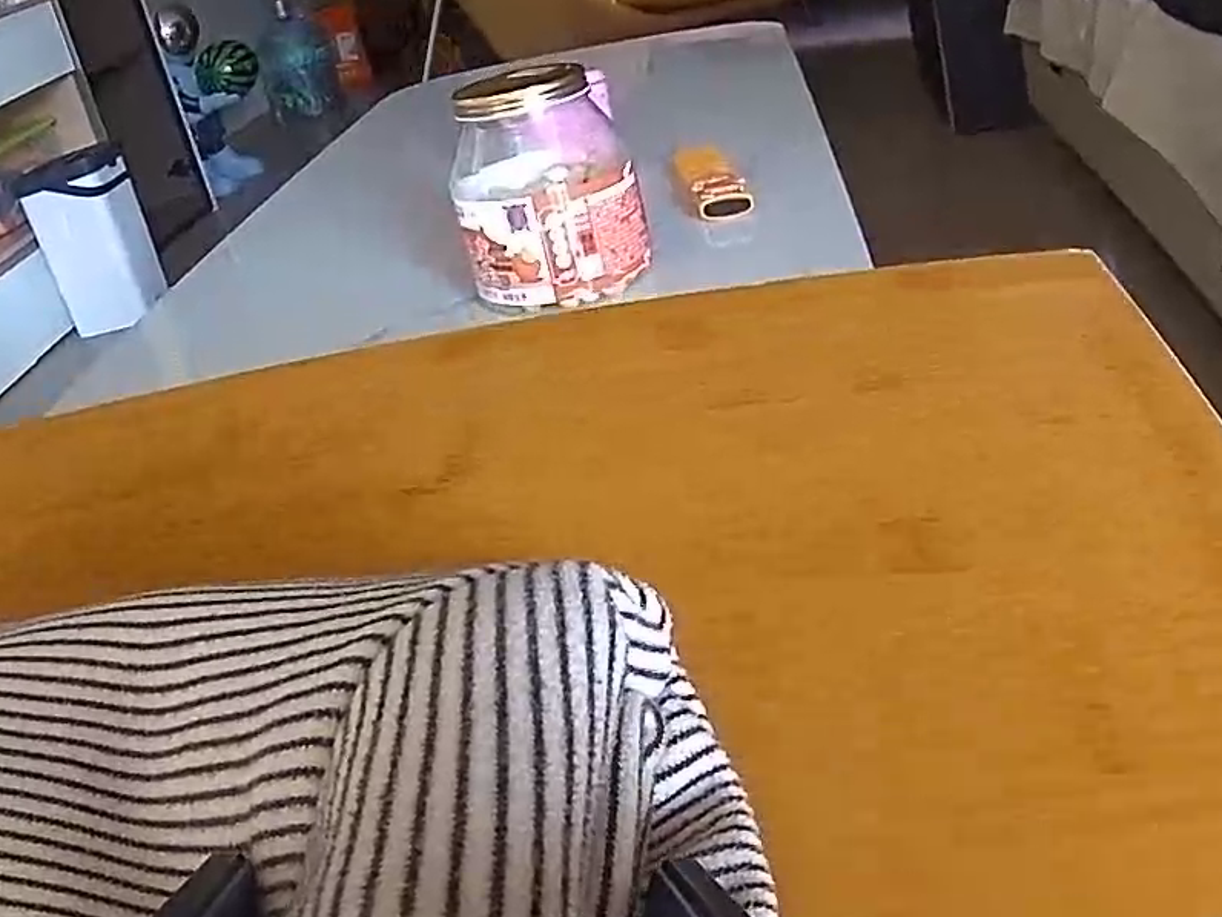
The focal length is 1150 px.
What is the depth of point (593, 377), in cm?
34.3
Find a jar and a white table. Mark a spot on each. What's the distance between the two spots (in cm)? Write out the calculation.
Jar: pixel (553, 194), depth ~ 66.7 cm
White table: pixel (760, 94), depth ~ 106.4 cm
Gap in the image plane ~ 37.7 cm
Depth gap = 106.4 - 66.7 = 39.7 cm
Total distance = sqrt(gap in the image plane**2 + depth gap**2) = sqrt(37.7**2 + 39.7**2) = 54.7 cm
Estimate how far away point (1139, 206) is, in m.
1.371
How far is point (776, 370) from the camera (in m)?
0.315
